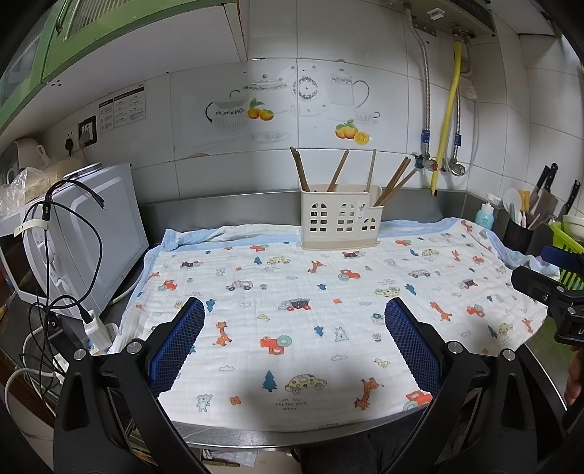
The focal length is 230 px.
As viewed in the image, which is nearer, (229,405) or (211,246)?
(229,405)

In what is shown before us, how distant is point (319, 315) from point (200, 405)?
231 mm

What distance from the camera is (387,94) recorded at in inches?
19.79

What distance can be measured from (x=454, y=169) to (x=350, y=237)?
45.0 centimetres

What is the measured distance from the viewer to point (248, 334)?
0.313m

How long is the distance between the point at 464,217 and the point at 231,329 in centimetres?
85.1

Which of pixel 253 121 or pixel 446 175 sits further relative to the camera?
pixel 446 175

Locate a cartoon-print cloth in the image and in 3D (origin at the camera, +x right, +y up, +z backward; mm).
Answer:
(310, 314), at (26, -127, -351)

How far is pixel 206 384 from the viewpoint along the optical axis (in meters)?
0.228

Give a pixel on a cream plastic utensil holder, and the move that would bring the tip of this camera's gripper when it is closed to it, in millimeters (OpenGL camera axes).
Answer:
(340, 223), offset (105, 63, -372)

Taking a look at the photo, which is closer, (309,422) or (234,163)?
(309,422)

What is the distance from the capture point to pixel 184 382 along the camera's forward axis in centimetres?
22.5

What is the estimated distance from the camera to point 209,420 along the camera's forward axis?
0.182m

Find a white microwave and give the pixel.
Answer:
(88, 233)

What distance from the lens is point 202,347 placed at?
11.15 inches

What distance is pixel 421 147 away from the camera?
1.916 ft

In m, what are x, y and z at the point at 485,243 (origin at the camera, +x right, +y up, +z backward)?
(0.591, -0.024, -0.510)

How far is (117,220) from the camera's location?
380 millimetres

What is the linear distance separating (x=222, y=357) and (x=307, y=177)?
47.8 centimetres

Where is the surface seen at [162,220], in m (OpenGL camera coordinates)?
(-0.369, 0.045, -0.552)
